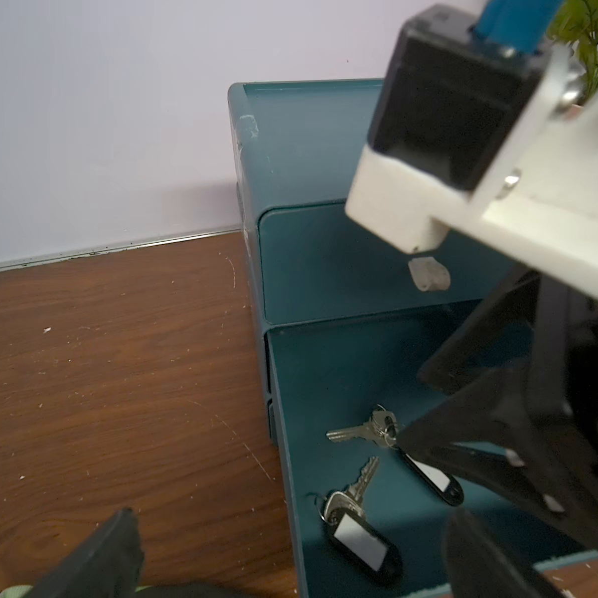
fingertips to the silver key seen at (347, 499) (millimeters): 138
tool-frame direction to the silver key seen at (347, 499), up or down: down
